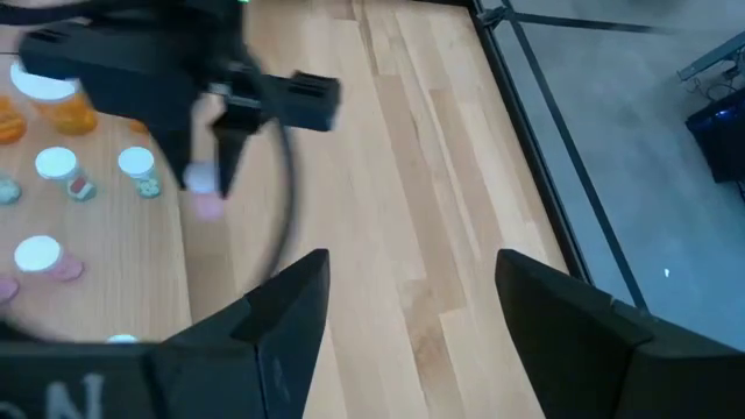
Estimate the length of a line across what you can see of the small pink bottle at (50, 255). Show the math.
True size ≈ 2.7 cm
Edge pixels: (44, 275), (55, 240)
Size in pixels = √((55 − 44)² + (275 − 240)²) = 37 px
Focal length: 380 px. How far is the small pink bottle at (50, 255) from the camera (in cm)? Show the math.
Depth = focal length × true size / size in pixels = 380 × 2.7 / 37 = 27.7 cm
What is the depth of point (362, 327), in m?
0.45
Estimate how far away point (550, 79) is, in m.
2.22
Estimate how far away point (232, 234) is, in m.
0.43
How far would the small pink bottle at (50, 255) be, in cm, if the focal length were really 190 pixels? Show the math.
Depth = focal length × true size / size in pixels = 190 × 2.7 / 37 = 13.9 cm
